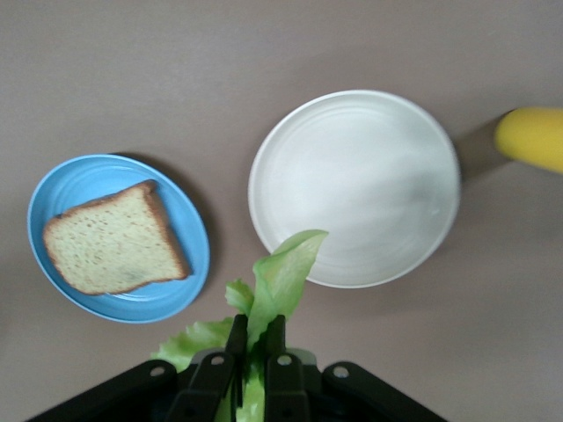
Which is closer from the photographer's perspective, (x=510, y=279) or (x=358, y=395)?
(x=358, y=395)

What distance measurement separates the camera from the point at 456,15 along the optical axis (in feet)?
0.962

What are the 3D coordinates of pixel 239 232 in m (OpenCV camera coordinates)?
(-0.049, 0.022, 0.377)

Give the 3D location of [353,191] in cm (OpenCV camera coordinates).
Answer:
(7.1, -2.2, 34.7)

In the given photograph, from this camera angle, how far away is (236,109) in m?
0.334

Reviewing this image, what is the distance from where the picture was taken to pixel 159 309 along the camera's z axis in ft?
1.289

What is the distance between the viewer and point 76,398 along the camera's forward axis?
3.82 inches

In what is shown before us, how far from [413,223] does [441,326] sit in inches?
5.63

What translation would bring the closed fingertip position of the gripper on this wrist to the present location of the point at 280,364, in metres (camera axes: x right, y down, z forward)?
(0.010, -0.008, -0.049)

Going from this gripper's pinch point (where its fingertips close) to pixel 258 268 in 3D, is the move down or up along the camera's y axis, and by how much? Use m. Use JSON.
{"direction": "up", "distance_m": 0.034}

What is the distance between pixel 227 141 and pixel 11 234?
287mm

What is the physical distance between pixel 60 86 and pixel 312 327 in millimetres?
380

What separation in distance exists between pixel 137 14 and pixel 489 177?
373mm

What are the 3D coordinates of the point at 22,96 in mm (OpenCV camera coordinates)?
(-268, -119, 346)

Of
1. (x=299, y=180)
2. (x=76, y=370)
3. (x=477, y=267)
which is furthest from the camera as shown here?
(x=76, y=370)

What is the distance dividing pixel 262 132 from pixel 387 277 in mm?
197

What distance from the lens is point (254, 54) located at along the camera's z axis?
31.6 cm

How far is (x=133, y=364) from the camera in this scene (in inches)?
17.81

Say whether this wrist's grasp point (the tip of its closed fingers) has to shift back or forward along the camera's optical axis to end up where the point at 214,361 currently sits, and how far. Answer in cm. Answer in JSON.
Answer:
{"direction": "back", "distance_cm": 4.7}

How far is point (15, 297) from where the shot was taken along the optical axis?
430 millimetres

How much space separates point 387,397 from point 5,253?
481 millimetres

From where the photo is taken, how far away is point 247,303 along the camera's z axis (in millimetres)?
154

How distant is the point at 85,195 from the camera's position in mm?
369

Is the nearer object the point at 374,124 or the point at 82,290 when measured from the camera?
the point at 374,124

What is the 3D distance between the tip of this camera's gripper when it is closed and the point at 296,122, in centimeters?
21.3

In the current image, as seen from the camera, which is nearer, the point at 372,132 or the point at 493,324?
the point at 372,132

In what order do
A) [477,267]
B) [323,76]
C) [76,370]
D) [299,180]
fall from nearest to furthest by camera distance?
[323,76] → [299,180] → [477,267] → [76,370]
